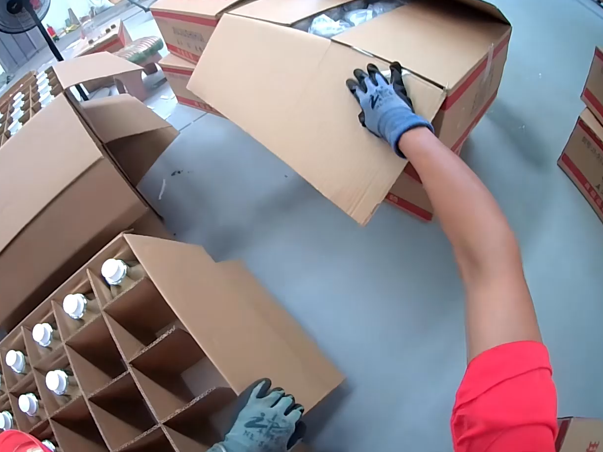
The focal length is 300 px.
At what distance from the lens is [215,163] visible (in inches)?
43.76

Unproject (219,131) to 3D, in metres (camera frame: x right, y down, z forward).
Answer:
(-0.343, -0.405, 1.212)

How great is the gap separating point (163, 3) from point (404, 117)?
120.2 cm

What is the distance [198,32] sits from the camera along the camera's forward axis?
86.7cm

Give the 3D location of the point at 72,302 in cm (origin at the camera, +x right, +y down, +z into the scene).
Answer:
(-42.0, 15.4, 43.4)

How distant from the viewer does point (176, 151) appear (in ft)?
4.149

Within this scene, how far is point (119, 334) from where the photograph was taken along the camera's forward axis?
16.74 inches

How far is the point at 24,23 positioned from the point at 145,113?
4.433ft

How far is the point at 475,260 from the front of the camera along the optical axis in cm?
23.4

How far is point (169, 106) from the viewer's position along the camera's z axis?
1459 millimetres

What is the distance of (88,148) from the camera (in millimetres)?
506

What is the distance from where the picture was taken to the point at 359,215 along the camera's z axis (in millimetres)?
528

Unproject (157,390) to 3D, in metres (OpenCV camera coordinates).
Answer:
(-0.217, 0.273, 0.397)

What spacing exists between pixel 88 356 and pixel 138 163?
62.6 cm

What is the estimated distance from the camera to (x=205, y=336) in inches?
16.41
